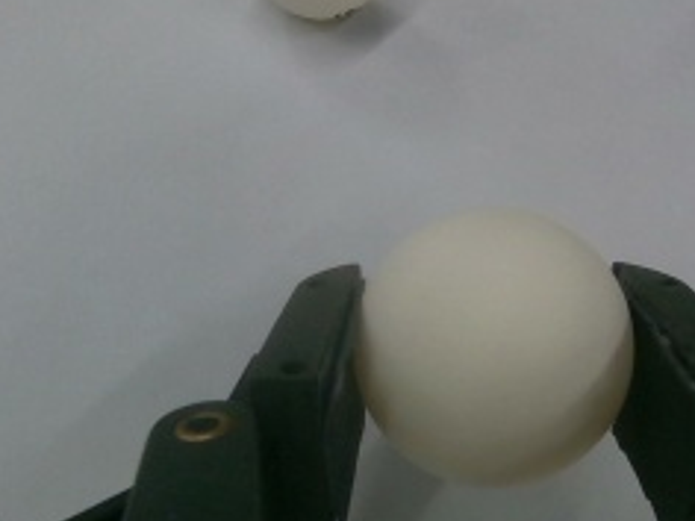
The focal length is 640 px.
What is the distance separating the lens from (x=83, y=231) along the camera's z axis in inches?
6.00

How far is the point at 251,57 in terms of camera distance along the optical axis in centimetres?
18.6

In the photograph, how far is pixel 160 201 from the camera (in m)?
0.157

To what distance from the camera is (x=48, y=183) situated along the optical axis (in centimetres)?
15.9

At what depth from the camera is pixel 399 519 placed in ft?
0.392

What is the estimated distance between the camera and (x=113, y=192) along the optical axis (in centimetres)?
15.8

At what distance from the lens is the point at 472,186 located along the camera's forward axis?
16.4cm

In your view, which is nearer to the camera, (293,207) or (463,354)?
(463,354)

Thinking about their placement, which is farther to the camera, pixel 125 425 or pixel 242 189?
pixel 242 189

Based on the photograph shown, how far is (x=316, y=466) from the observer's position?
0.224ft

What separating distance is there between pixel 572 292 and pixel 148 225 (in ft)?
0.363

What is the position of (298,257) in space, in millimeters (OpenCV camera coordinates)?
(-11, -1, 150)

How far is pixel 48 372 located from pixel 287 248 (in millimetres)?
55

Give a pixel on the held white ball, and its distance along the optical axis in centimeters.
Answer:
(493, 345), 6.7 centimeters

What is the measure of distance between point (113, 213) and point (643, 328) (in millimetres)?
123

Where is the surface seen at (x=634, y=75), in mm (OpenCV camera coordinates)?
(89, -58, 190)

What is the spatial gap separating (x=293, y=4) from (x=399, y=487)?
131mm
